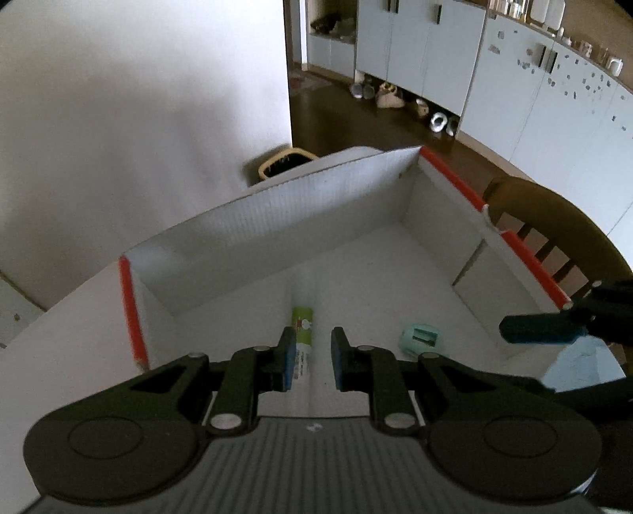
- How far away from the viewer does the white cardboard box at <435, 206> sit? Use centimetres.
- ~26 cm.
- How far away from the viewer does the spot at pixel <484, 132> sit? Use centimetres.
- ~148 cm.
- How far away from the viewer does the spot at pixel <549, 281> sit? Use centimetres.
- ~17 cm.
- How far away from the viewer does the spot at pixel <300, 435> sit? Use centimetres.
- ~5 cm.
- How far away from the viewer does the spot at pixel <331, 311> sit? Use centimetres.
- ~27 cm.
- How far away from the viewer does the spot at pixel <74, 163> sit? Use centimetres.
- ~62 cm.
